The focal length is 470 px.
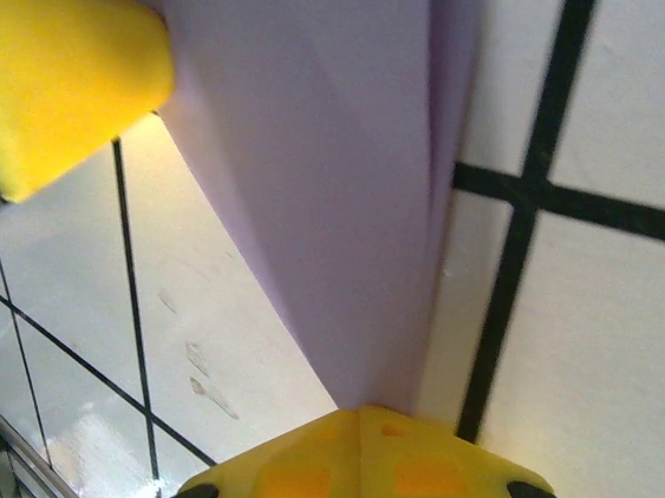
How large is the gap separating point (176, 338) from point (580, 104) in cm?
11.1

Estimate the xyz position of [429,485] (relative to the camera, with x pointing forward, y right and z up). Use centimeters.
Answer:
(6.4, 1.4, -3.3)

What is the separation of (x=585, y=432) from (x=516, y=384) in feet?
0.037

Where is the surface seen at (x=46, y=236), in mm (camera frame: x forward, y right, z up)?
(162, -98, 4)

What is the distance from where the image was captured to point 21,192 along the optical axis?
77 mm

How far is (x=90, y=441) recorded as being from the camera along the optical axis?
0.197 meters

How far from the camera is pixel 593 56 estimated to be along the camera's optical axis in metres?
0.053

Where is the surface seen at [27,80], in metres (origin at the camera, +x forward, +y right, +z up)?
(0.072, -0.046, 0.025)

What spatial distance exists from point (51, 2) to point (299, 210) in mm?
50

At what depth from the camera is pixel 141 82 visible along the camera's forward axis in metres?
0.089

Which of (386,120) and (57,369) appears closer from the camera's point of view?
(386,120)

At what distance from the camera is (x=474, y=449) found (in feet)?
0.230

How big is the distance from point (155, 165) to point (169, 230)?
0.016m

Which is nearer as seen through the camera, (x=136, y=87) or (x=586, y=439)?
(x=586, y=439)

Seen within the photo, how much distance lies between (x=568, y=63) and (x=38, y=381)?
0.244 meters

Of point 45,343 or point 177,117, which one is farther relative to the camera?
point 45,343

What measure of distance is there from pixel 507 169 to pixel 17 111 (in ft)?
0.239

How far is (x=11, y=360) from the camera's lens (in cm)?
23.2

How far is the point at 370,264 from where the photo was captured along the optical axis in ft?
0.262

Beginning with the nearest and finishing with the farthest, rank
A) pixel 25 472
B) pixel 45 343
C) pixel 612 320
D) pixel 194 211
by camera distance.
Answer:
pixel 612 320
pixel 194 211
pixel 45 343
pixel 25 472

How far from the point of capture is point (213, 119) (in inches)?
3.66

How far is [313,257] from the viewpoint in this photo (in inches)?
3.44

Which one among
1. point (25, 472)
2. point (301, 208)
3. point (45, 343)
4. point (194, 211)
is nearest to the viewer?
point (301, 208)
